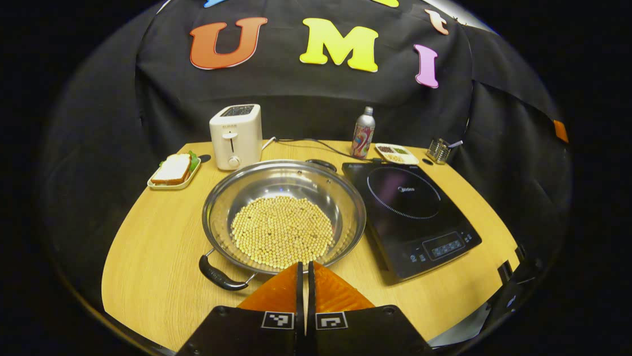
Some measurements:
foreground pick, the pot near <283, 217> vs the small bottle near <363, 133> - the pot
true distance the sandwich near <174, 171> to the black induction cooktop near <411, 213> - 0.553 metres
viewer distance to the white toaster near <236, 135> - 0.392 metres
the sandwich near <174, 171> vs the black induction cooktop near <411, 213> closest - the black induction cooktop
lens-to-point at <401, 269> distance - 0.203 metres
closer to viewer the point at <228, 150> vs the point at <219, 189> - the point at <219, 189>
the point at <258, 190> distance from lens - 0.351 metres
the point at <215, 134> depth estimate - 0.378 metres
